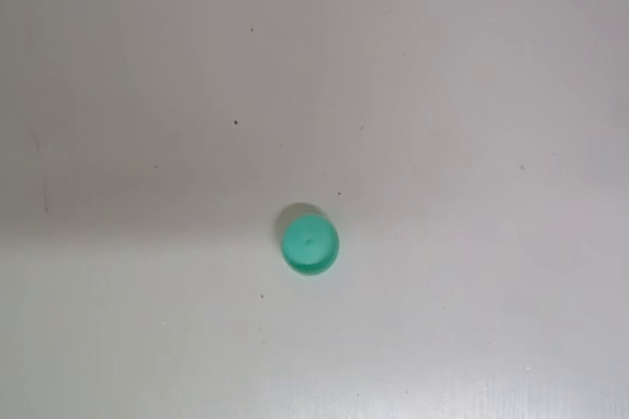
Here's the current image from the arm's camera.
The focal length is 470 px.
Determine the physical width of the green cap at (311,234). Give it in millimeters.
I'd say 26 mm.
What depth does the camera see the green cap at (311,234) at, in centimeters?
It's about 21.8 cm away.
